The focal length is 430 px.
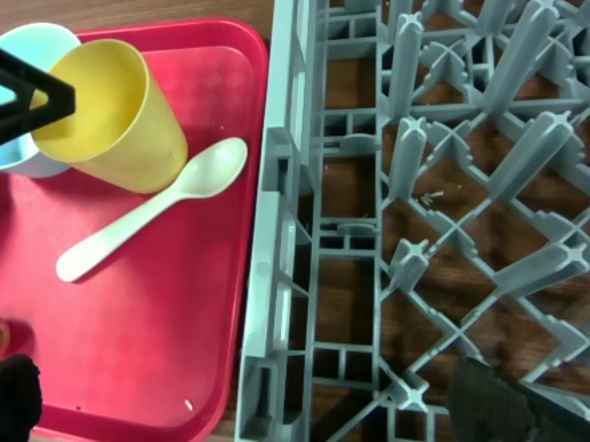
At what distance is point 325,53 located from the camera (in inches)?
11.46

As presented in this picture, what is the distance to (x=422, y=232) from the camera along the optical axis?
10.31 inches

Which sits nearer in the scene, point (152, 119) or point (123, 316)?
point (152, 119)

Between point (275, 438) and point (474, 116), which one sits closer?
point (275, 438)

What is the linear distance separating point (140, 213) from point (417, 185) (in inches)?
7.15

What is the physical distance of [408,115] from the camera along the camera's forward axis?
10.49 inches

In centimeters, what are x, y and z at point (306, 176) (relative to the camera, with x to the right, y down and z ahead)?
(0.6, -2.5, 24.2)

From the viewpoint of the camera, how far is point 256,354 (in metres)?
0.163

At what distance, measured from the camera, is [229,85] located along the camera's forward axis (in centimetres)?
31.3

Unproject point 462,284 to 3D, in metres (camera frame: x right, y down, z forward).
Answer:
(0.092, 0.035, 0.253)

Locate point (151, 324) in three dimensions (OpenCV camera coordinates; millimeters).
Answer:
(-94, 67, 272)

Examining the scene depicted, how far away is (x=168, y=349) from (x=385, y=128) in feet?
0.635

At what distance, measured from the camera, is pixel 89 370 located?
27.0 cm

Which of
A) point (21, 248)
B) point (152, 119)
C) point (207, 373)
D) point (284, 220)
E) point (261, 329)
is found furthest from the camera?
point (21, 248)

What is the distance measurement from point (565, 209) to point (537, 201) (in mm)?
14

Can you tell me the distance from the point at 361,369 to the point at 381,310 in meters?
0.035

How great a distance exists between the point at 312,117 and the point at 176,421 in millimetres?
198

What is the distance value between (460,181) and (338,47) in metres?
0.118

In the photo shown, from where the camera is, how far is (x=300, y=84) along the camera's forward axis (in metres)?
0.222

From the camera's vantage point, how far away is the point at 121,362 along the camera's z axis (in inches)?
10.56

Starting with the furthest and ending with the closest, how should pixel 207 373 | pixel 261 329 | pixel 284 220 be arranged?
pixel 207 373 → pixel 284 220 → pixel 261 329

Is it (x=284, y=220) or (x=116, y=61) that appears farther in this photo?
(x=116, y=61)

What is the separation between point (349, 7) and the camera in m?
0.293
